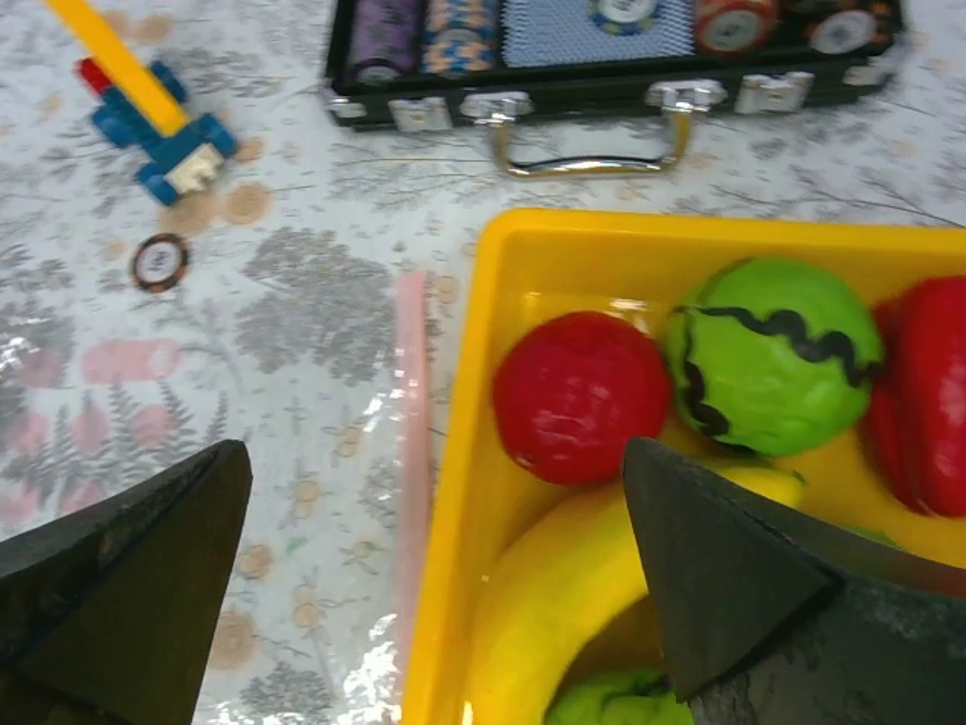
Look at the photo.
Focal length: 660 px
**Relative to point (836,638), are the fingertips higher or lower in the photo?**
The fingertips are higher in the photo.

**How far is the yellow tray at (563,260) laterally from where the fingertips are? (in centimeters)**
6.0 cm to the right or so.

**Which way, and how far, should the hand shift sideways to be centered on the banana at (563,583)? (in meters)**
Something like 0.047 m to the right.

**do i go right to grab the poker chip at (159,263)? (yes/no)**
no

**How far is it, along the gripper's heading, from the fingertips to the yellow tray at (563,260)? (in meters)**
The yellow tray at (563,260): 0.158 m.

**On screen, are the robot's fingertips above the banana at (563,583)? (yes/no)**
Yes.

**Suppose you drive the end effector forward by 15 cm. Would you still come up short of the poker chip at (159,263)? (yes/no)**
yes

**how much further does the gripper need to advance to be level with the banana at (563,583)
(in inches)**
0.6 in in the pointing direction.

